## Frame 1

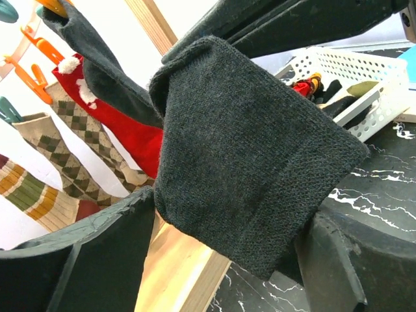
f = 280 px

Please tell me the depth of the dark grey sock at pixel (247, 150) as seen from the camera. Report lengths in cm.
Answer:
roughly 10.1 cm
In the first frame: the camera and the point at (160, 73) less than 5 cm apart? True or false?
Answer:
false
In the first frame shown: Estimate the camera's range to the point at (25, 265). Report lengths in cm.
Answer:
roughly 5.5 cm
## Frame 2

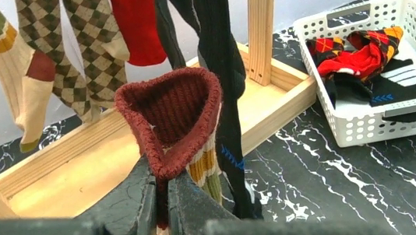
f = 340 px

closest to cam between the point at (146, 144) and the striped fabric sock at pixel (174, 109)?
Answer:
the point at (146, 144)
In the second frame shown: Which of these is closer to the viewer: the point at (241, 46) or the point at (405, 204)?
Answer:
the point at (405, 204)
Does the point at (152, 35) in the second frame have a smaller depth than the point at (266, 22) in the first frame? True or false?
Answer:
false
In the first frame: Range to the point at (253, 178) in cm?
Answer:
roughly 10.2 cm
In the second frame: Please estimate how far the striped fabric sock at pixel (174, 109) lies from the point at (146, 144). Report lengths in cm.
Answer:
roughly 2.7 cm
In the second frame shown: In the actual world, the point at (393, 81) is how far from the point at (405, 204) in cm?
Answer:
roughly 23.1 cm
